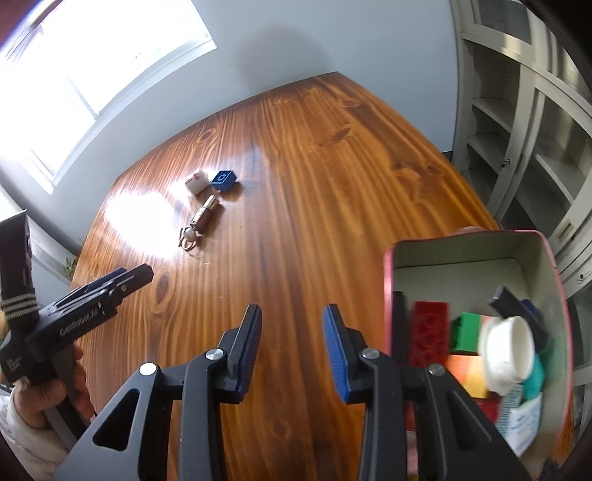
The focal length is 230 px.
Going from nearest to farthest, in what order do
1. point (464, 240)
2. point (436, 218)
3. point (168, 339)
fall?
point (464, 240)
point (436, 218)
point (168, 339)

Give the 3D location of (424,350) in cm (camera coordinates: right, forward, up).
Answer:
(10.5, 14.6, -7.7)

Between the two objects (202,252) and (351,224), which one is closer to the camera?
(351,224)

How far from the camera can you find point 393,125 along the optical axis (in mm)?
331

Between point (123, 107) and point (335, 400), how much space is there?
1.112 m

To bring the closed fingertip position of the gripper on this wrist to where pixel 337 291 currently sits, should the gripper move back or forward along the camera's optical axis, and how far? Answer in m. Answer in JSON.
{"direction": "forward", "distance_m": 0.093}

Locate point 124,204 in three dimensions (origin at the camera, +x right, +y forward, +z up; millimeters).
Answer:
(-500, 536, 146)

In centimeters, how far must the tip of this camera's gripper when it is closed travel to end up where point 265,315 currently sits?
11.1

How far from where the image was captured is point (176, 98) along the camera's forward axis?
2.022 feet

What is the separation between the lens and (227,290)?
26.3cm

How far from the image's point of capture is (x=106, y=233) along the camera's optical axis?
1.622 feet

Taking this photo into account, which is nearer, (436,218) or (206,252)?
(436,218)

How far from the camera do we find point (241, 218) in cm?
31.7

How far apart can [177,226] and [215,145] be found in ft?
0.817

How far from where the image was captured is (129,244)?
40.4cm

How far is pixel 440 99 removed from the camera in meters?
0.692

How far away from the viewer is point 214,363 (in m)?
0.071

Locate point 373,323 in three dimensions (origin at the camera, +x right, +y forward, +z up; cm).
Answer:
(7.6, 19.4, -6.5)

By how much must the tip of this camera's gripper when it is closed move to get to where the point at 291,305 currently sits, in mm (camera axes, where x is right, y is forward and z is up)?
(-1, 100, -17)

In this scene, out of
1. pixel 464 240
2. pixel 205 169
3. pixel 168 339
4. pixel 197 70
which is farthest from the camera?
pixel 197 70

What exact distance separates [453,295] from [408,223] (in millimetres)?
96

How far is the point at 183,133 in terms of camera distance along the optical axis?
25.64 inches

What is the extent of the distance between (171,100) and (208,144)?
0.386 metres

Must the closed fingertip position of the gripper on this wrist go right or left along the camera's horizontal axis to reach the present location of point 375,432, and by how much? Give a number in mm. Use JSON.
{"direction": "right", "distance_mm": 21}

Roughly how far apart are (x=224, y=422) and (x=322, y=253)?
0.706ft

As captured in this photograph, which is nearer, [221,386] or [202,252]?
[221,386]

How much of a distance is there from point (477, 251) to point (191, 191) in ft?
1.398
